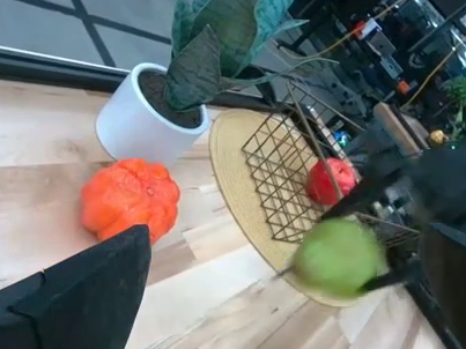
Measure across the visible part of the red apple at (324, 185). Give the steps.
True size ≈ 8.3 cm
Opposite edges: (312, 198), (346, 164)
Apparent size = √((346 - 312)² + (198 - 164)²) = 48 px
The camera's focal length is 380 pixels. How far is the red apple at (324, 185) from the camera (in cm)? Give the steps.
Depth = focal length · true size / apparent size = 380 · 8.3 / 48 = 65.7 cm
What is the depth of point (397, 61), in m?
3.848
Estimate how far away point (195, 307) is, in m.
0.345
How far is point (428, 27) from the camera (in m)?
3.725
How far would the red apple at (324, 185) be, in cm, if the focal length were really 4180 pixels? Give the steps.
Depth = focal length · true size / apparent size = 4180 · 8.3 / 48 = 722.8 cm
